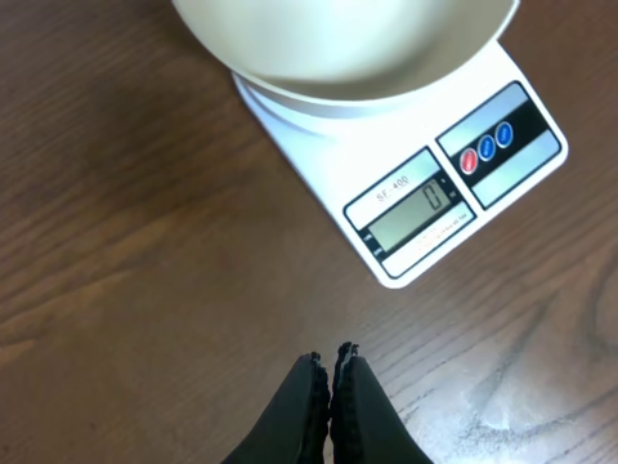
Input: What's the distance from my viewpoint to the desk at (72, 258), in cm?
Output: 27.6 cm
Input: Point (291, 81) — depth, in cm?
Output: 23.7 cm
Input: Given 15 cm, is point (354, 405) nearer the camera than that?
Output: yes
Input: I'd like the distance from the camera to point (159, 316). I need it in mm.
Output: 271 mm
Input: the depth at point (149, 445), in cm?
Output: 26.4 cm
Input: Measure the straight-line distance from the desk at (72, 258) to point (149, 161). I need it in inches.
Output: 3.1 in
